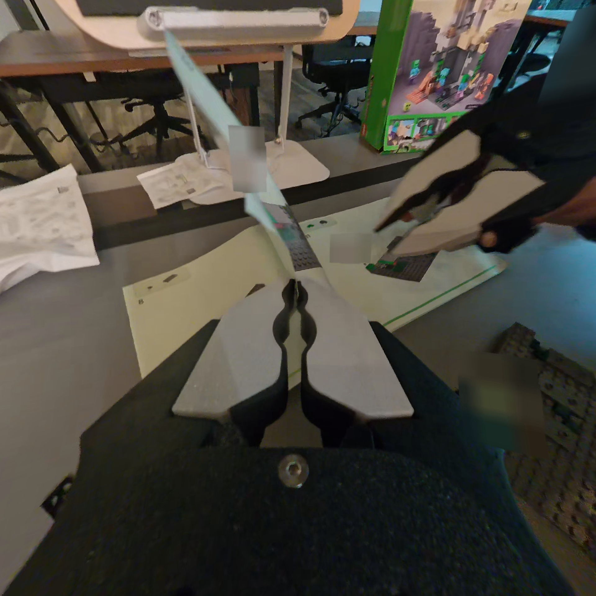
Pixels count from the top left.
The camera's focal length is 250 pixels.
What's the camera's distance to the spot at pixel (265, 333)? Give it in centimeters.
About 8.9 centimeters
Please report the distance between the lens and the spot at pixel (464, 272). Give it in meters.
About 0.281 meters
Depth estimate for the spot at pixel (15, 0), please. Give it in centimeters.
About 267.4 centimeters
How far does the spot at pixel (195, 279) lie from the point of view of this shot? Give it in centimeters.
About 26.4 centimeters
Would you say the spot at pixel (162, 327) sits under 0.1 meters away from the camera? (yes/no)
No
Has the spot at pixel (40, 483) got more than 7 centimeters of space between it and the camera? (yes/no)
Yes
